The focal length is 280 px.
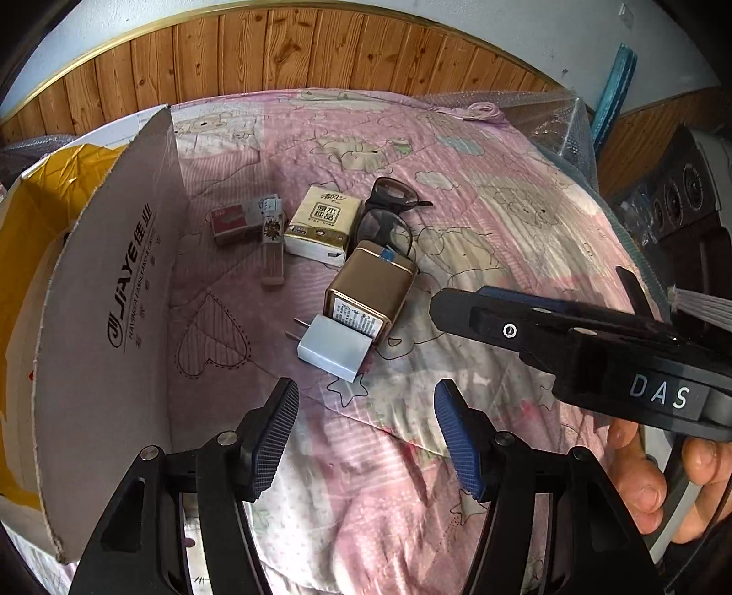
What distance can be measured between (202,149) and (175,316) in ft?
0.90

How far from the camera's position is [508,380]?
8.36 inches

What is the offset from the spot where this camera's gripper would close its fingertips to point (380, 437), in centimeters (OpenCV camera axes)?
(1.0, 4.9, 4.2)

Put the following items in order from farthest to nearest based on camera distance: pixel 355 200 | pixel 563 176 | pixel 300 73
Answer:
pixel 563 176, pixel 300 73, pixel 355 200

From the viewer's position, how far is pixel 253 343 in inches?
7.47

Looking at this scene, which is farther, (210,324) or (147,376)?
(210,324)

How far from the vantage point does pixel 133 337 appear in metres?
0.12

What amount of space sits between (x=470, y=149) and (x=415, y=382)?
0.47 metres

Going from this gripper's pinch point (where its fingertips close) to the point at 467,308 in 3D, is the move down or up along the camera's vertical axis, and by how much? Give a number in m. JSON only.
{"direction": "up", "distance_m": 0.035}

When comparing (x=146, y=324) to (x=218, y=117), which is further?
(x=218, y=117)

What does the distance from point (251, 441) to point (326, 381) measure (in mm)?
113

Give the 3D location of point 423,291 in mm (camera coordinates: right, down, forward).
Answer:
(50, -17, 242)

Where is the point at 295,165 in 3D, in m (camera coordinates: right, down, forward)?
(-0.086, -0.178, 0.306)

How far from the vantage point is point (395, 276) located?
0.19 metres

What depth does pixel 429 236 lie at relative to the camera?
0.28 metres

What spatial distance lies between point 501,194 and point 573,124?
0.64m

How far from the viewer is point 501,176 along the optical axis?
41.1 centimetres

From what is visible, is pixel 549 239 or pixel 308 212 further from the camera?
pixel 549 239

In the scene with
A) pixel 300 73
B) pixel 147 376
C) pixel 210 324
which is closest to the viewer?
pixel 147 376

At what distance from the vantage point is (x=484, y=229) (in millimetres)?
312

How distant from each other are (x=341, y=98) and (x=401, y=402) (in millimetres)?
577

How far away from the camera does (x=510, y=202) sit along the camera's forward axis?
36.7 centimetres

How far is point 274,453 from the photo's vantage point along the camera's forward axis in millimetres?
83

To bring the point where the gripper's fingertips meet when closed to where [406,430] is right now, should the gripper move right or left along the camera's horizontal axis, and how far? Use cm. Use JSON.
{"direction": "right", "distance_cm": 2.8}

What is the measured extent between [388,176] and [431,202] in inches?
2.78

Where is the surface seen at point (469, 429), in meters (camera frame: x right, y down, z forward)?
(0.034, 0.039, 0.082)

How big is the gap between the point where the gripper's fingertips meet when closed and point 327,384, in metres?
0.06
